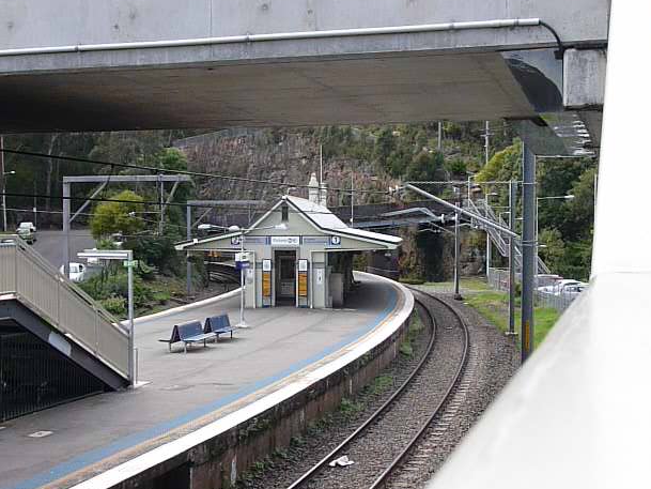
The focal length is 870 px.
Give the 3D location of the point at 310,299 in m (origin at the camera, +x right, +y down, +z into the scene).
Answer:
(-0.54, 1.96, 31.46)

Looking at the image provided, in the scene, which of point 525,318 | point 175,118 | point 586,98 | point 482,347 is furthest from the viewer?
point 482,347

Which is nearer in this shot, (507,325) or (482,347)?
(482,347)

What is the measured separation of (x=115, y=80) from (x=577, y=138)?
5.31 meters

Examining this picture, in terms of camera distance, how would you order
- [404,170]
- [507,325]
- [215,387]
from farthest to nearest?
[404,170]
[507,325]
[215,387]

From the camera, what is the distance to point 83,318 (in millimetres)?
14382

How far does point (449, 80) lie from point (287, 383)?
25.2 feet

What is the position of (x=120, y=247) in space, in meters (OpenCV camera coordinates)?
(-8.00, 0.12, 34.08)

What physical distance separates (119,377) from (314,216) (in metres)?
18.7

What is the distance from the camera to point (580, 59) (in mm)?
7214

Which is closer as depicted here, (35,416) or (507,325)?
(35,416)

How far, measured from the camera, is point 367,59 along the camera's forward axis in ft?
25.5

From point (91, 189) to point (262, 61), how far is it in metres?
46.3

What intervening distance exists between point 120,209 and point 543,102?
31.7 meters

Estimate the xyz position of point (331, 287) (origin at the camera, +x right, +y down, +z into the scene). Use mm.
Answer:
(239, 1595, 32635)

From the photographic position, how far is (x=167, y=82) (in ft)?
30.2

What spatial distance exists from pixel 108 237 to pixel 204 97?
29443 millimetres

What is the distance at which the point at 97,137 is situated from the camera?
59.0 metres

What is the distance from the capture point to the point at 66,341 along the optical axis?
1372cm

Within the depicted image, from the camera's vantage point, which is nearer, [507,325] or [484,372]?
[484,372]

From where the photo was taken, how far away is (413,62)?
318 inches

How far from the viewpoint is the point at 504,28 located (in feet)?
23.8

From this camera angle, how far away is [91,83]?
365 inches
